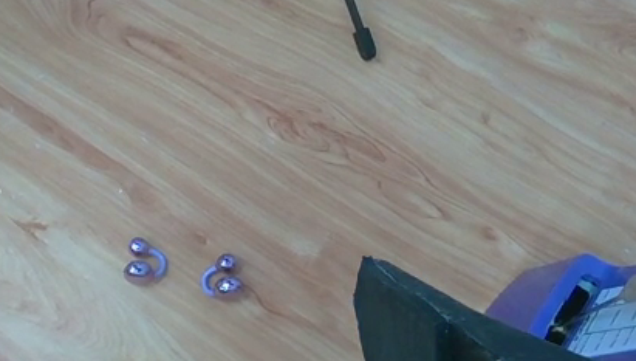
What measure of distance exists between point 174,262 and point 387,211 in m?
0.14

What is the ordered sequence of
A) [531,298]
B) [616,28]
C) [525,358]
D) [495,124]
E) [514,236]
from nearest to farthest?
[525,358], [531,298], [514,236], [495,124], [616,28]

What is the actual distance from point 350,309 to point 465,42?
0.706 ft

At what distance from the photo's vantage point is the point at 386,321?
131 mm

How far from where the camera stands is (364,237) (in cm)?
43.7

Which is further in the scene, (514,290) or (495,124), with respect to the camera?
(495,124)

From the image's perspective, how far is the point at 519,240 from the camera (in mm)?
450

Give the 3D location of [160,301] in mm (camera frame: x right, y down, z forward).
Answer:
(-98, 75, 403)

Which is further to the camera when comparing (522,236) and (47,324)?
(522,236)

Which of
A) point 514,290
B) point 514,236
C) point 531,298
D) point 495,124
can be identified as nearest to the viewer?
point 531,298

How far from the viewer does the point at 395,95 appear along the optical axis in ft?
1.58

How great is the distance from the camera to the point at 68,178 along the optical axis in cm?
42.7

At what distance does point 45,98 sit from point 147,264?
14.8 cm

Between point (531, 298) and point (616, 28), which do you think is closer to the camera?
point (531, 298)

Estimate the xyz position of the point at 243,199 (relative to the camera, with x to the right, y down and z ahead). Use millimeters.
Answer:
(-50, 12, 437)

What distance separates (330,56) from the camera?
0.49 metres

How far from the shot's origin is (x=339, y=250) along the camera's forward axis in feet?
1.42

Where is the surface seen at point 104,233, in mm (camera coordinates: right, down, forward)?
(-139, 34, 415)

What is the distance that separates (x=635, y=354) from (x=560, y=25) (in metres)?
0.29

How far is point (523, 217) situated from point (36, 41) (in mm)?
360

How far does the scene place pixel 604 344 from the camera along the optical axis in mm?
322

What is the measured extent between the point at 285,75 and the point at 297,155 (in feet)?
0.21

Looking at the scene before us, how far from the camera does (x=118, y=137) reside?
444mm
